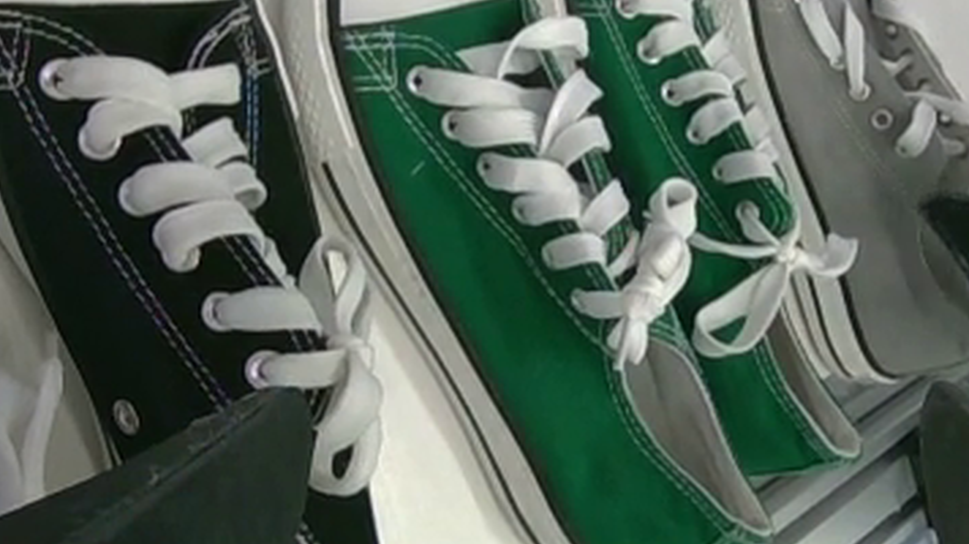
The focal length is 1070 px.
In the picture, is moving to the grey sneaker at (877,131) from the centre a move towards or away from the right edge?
Towards.
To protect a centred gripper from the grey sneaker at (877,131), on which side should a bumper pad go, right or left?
Right.
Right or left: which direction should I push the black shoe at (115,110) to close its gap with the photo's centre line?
Right.
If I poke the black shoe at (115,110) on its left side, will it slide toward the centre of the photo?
Yes.
